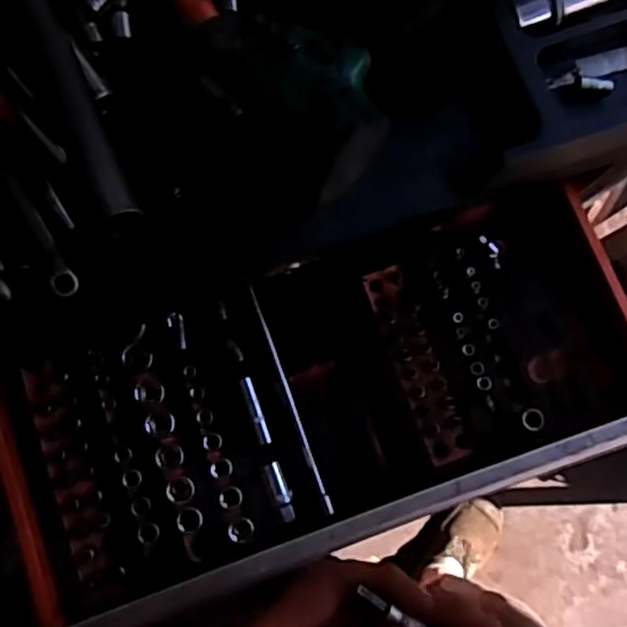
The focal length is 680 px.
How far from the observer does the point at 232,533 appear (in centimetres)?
60.9

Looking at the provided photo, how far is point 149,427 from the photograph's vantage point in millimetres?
620

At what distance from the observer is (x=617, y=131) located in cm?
49.8

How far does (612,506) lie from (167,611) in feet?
3.257

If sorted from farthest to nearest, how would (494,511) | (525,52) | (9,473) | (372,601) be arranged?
(494,511), (9,473), (525,52), (372,601)

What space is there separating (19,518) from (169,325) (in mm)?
213

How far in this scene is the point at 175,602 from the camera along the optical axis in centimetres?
58.2

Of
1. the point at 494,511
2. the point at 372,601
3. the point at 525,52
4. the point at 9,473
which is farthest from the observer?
the point at 494,511

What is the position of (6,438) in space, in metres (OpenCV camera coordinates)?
(-0.280, 0.113, 0.606)

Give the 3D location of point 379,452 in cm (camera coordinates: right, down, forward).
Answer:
(6.0, 12.9, 64.3)

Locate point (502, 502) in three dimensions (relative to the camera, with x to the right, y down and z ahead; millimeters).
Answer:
(340, 340, 1271)

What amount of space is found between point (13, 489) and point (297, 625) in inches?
15.35

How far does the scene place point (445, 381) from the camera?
646 millimetres

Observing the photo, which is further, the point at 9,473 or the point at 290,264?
the point at 9,473

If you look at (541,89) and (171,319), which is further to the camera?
(171,319)

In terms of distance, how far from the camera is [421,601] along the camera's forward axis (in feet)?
0.994

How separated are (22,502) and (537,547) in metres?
0.993

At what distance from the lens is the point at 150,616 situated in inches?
22.79

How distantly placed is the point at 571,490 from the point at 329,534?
0.833m

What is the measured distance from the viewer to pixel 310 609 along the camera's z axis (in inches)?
11.91

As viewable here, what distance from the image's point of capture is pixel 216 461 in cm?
62.1

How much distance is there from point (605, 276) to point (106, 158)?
459 mm

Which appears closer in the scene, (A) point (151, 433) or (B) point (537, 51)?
(B) point (537, 51)
